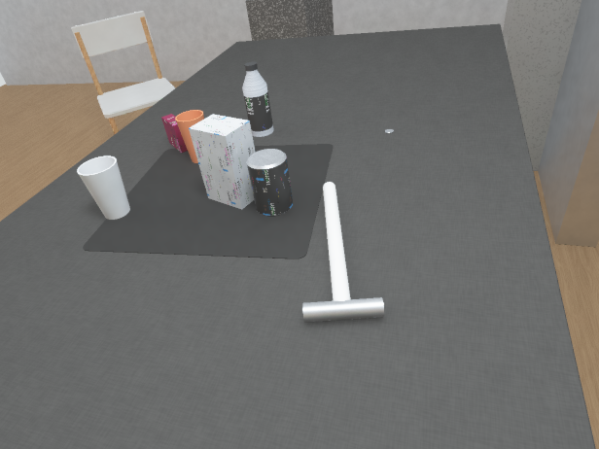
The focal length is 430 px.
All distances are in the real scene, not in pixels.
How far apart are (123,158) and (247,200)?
461 millimetres

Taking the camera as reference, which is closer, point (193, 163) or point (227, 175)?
point (227, 175)

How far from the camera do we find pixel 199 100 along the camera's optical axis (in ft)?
4.624

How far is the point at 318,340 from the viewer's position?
1.916 feet

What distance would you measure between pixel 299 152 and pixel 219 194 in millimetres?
250

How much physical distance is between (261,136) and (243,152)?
0.325 m

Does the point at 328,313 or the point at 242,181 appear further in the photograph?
the point at 242,181

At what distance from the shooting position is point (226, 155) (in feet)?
2.605

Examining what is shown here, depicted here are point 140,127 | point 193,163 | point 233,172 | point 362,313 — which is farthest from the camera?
point 140,127

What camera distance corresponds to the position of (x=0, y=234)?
35.00 inches

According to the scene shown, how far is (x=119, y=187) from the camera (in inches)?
33.71

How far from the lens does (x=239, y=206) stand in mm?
858

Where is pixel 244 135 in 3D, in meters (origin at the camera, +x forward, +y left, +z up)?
(0.806, 0.103, 0.167)

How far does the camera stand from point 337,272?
25.59 inches

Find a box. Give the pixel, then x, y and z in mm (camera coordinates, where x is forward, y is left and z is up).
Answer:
[174, 132], at (1076, 315, 232)

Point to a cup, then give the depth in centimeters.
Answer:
(105, 186), 83.1 centimeters

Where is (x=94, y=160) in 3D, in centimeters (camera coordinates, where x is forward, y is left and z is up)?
(86.6, 42.0, 13.1)

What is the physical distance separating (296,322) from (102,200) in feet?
1.622

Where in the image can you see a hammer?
(338, 275)

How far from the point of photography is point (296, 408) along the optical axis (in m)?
0.507
